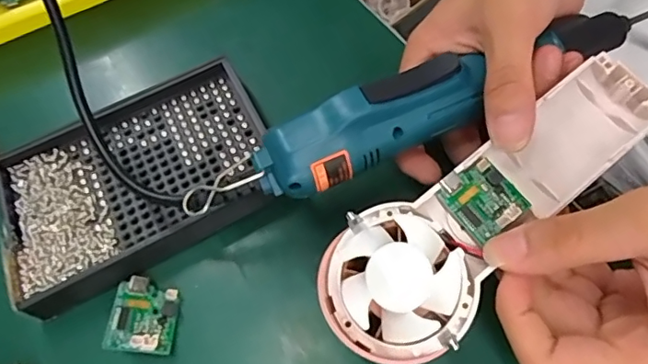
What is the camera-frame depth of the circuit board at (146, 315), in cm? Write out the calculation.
Opposite edges: (147, 277), (134, 353)
True span across the view ≈ 3.6 cm
Span in pixels = √((147 − 134)² + (353 − 277)²) = 77 px
Focal length ≈ 520 px
Depth = focal length × true span / span in pixels = 520 × 3.6 / 77 = 24.3 cm
